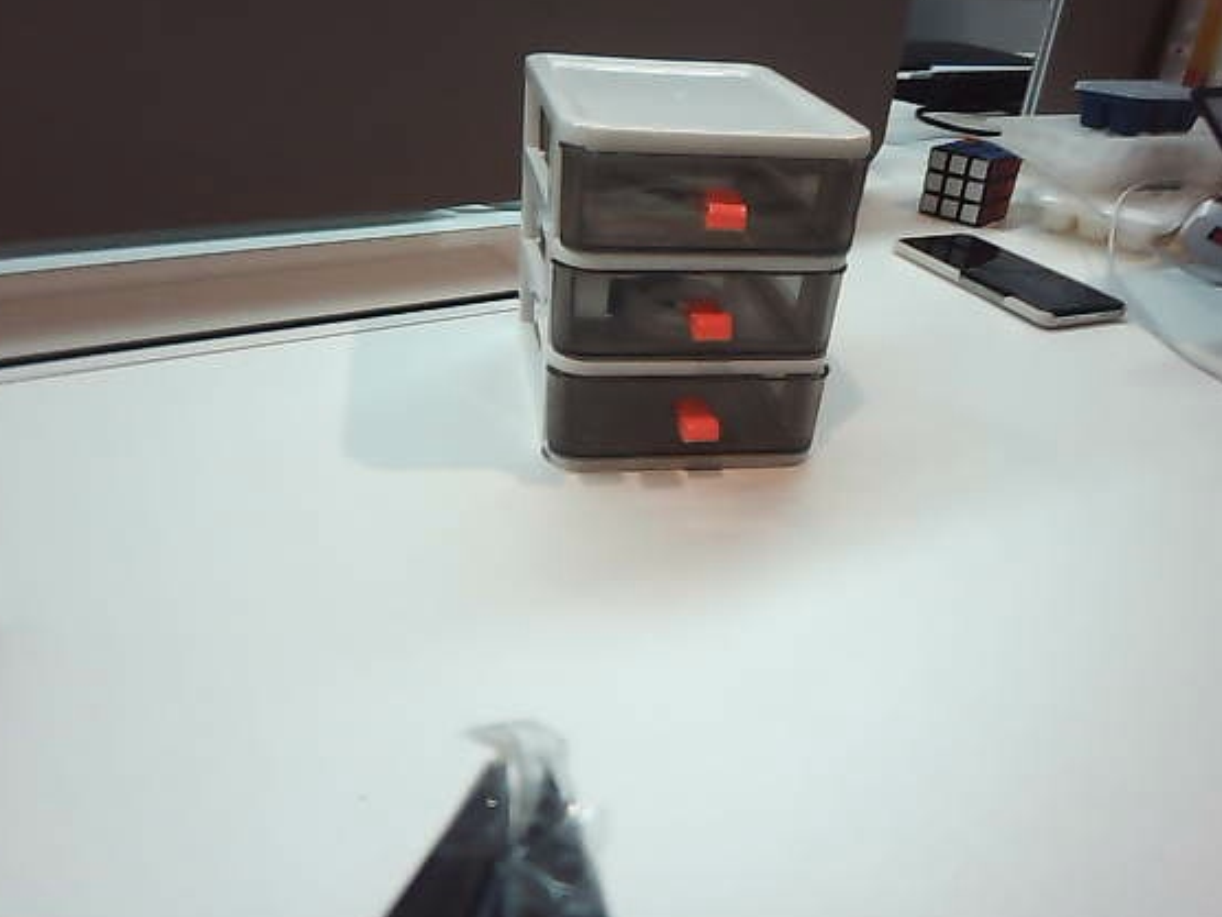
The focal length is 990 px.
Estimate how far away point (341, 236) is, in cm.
69.6
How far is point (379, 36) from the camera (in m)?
0.652
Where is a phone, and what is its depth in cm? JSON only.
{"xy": [1007, 275], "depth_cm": 74.1}
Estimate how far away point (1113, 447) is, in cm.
53.2
